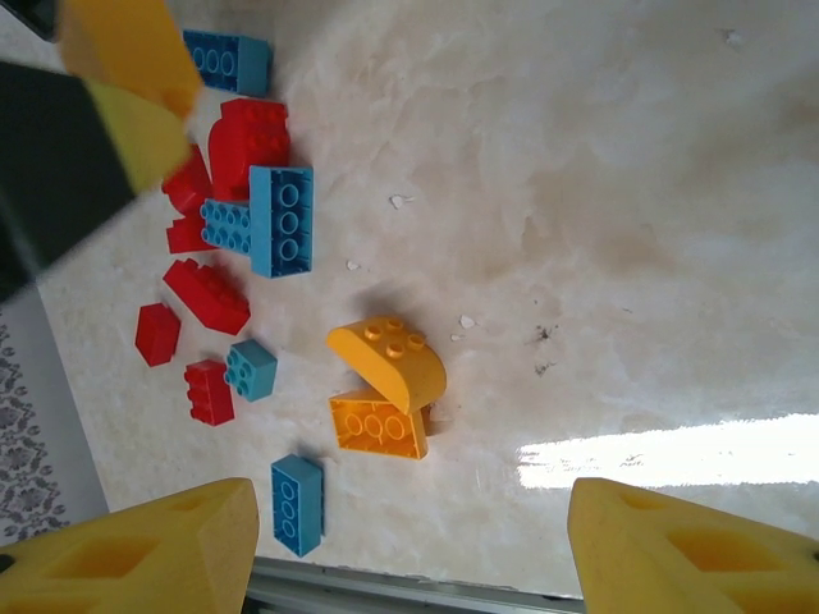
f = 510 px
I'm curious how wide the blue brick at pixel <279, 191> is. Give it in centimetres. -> 3.5 cm
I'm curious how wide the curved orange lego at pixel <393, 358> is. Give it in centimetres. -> 3.5 cm
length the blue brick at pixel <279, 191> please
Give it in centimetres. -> 6.3 cm
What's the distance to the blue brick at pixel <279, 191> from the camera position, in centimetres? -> 28.5 cm
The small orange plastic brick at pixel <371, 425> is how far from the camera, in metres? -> 0.280 m
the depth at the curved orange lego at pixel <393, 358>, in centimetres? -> 25.0 cm
